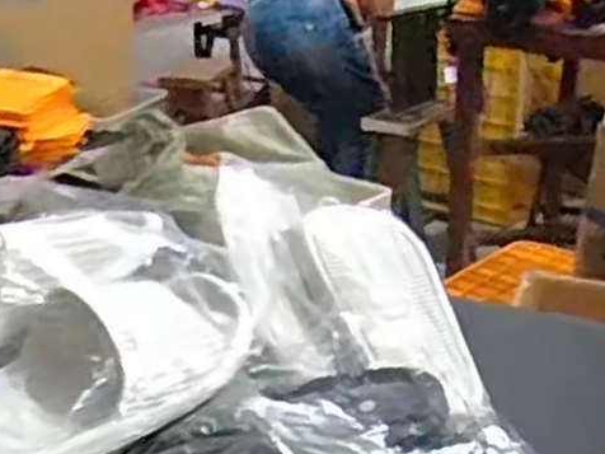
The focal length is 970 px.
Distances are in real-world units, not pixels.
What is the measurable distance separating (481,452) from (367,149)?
213.3 cm

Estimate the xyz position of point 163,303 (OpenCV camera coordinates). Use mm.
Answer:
(-97, 55, 708)

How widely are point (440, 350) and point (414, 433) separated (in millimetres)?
155

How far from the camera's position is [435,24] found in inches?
108.78

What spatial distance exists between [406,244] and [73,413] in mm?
396

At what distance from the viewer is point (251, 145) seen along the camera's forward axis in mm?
1378

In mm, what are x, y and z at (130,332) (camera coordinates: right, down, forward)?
(-114, 71, 670)

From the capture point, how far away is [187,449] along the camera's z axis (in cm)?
65.1

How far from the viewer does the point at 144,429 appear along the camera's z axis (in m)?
0.655

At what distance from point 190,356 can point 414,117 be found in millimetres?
2329

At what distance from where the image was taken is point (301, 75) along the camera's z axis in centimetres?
281.0

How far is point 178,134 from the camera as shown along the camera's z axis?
1210 mm

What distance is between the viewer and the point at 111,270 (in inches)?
28.01

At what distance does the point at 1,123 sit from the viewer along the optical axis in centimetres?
258.6

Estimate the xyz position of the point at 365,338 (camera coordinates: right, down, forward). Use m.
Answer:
(0.054, 0.096, 0.833)

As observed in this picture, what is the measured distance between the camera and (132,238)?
752mm

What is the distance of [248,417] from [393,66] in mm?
2353

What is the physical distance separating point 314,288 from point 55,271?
260 mm

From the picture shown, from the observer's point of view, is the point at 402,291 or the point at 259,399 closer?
the point at 259,399

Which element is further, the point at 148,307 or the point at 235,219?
the point at 235,219
